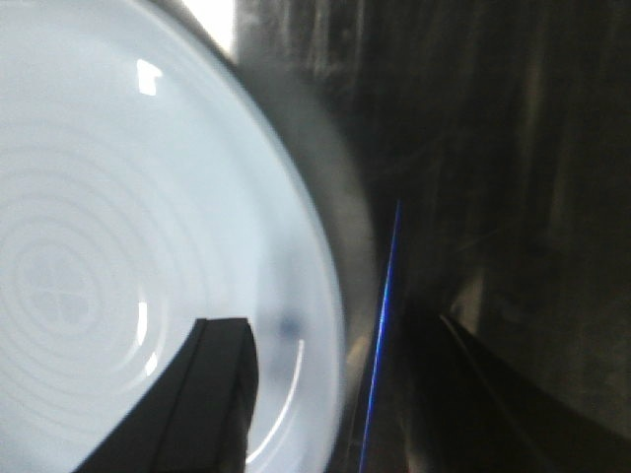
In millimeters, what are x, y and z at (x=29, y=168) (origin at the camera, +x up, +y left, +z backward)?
(15, 86, -149)

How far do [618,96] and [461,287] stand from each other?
5.6 centimetres

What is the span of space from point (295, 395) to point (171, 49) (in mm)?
101

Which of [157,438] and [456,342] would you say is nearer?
[157,438]

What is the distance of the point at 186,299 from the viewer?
143 millimetres

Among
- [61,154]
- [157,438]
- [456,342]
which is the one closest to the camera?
[157,438]

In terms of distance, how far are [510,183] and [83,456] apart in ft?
0.52

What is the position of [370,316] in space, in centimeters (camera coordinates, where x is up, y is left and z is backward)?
(-2.7, -1.5, -13.6)

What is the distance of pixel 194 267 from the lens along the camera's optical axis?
141 mm

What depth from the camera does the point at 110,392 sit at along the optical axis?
0.16 m

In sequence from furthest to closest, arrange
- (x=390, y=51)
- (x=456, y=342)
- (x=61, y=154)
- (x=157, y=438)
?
(x=61, y=154)
(x=390, y=51)
(x=456, y=342)
(x=157, y=438)

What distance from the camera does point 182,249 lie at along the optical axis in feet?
0.46

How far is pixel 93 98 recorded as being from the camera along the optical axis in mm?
138

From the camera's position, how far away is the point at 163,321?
0.483 feet

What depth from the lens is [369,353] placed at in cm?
13.8

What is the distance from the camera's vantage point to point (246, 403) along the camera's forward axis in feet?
0.30

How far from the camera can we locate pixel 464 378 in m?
0.08

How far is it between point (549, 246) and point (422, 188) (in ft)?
0.11

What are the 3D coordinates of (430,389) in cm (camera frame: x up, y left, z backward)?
(-3.1, -2.1, -9.0)

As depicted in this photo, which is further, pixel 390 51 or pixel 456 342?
pixel 390 51

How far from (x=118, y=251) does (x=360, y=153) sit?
0.257 ft

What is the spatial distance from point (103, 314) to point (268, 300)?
5.6 centimetres
